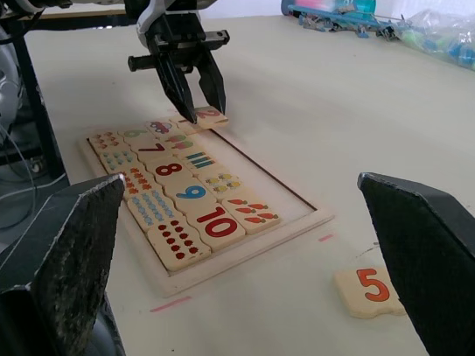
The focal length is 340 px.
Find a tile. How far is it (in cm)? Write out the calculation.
Location: (175, 240)
Opposite edges: (157, 255), (197, 231)
Span in pixels = √((197 - 157)² + (255 - 231)²) = 47 px
Physical span ≈ 2.9 cm
Depth = focal length × physical span / span in pixels = 340 × 2.9 / 47 = 21.0 cm
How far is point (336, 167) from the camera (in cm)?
28.7
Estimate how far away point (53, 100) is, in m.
0.409
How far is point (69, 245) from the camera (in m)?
0.066
